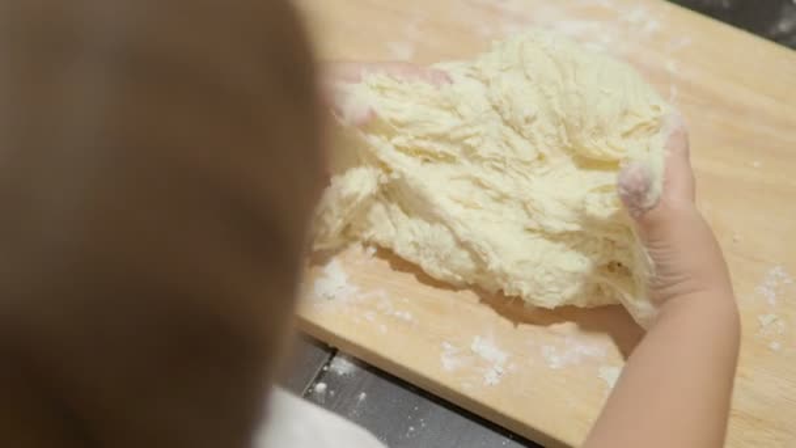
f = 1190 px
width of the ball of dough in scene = 21.0 centimeters
